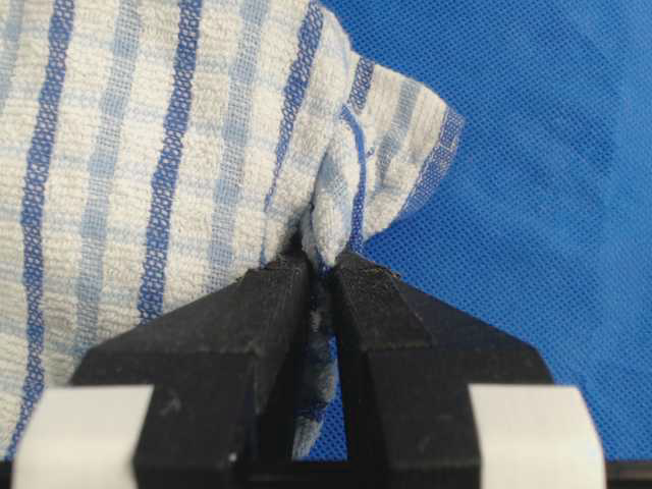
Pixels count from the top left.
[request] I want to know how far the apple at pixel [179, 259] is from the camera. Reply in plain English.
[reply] No apple in view, so I can't say.
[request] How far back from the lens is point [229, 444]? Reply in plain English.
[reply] 2.6 inches, roughly.
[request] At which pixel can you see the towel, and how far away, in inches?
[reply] [183, 132], 5.1 inches
